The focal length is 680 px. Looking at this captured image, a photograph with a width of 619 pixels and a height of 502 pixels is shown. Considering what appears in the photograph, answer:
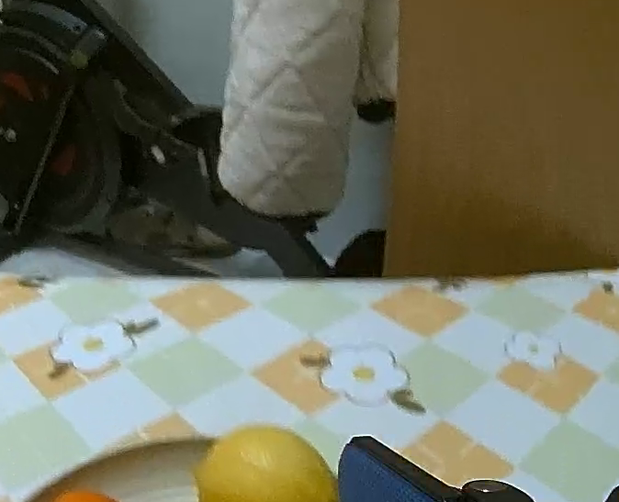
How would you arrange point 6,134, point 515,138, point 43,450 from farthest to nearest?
point 6,134, point 515,138, point 43,450

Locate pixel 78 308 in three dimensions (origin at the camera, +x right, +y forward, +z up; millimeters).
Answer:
(-166, 474, -42)

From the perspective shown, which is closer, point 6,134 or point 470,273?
point 470,273

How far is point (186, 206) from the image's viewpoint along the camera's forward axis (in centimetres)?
122.2

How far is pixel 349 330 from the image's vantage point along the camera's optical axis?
465 millimetres

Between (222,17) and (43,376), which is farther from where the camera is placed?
(222,17)

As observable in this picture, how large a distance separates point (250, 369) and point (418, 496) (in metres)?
0.329

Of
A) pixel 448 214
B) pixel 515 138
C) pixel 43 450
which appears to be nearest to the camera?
pixel 43 450

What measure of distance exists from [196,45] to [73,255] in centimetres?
52.9

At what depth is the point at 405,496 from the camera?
109mm

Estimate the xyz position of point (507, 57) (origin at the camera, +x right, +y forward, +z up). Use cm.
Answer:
(17.1, 54.0, 15.7)

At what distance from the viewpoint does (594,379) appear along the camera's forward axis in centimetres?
42.4

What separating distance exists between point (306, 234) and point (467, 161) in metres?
0.591

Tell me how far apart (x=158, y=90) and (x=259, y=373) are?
0.811 m

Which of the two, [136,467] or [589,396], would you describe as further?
[589,396]

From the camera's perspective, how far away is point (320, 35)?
28.78 inches

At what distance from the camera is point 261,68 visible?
77.2 centimetres

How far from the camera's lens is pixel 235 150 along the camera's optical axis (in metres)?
0.837

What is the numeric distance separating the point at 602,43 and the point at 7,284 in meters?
0.510

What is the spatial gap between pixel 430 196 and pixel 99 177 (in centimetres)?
81.8

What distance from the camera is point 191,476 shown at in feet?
1.071

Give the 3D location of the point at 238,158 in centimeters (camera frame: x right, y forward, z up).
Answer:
(-8.6, 83.8, 11.4)

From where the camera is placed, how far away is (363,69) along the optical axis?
78.6 centimetres
